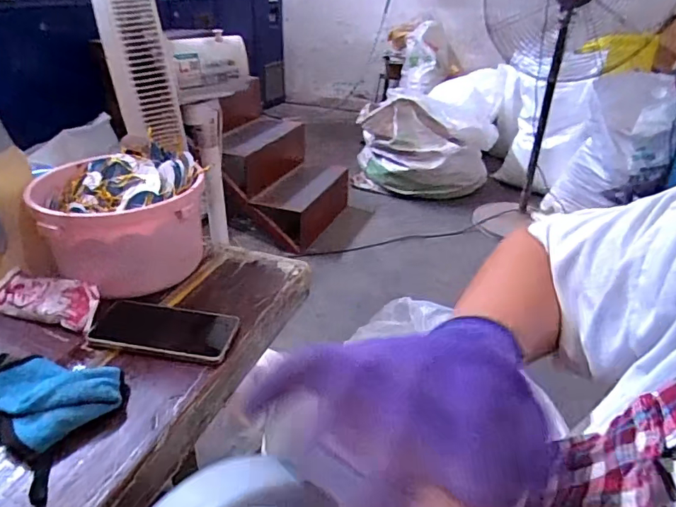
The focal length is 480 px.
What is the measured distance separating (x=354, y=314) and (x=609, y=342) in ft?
5.523

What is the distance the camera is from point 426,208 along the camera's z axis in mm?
2657

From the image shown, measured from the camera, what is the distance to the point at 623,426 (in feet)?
0.823

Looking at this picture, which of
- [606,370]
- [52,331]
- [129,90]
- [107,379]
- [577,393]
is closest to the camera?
[606,370]

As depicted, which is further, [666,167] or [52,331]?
[666,167]

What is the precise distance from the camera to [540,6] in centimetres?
192.0

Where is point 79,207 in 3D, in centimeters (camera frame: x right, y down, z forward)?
(-33.5, -6.0, 59.8)

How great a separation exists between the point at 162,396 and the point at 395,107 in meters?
2.390

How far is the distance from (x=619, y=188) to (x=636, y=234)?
7.415 ft

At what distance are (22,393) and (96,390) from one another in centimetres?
6.9

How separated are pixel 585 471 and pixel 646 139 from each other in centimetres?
233.6

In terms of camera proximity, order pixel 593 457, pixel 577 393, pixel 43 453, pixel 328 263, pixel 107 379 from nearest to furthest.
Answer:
pixel 593 457
pixel 577 393
pixel 43 453
pixel 107 379
pixel 328 263

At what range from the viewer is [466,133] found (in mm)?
2621

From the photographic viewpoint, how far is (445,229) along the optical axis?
2.384m

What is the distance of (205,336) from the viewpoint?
61.2cm

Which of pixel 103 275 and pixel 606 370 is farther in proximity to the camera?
pixel 103 275

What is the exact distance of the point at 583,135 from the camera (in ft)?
8.312

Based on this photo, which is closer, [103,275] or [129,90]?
[103,275]

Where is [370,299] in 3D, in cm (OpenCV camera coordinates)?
(13.4, 19.4, 203.7)

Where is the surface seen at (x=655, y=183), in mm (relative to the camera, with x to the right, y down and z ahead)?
(1418, -313, 2243)

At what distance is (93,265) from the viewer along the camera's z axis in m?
0.580

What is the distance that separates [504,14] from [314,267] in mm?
1289

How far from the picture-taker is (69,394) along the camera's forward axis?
43.4 cm
